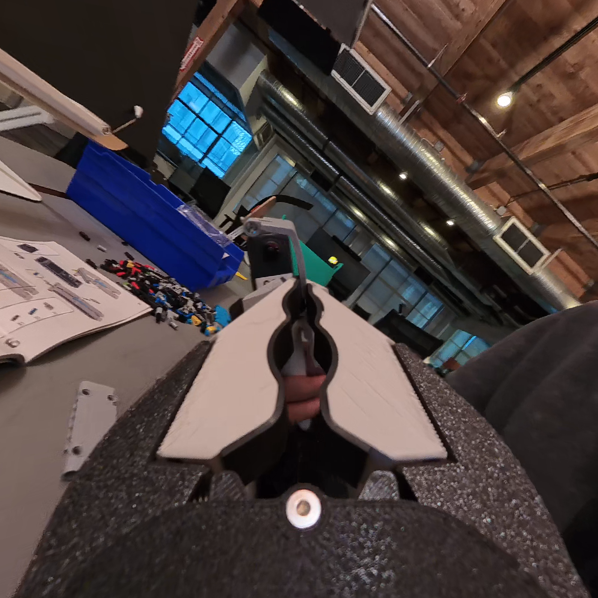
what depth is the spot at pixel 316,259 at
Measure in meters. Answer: 1.56 meters
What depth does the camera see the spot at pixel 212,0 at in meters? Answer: 4.58 meters
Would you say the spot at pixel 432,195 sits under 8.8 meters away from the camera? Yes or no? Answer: yes
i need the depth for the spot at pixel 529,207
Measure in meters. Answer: 3.90 meters
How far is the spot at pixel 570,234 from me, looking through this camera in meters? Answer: 3.51 meters
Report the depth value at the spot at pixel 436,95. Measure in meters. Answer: 3.52 meters
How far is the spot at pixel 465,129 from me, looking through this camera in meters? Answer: 3.68 meters
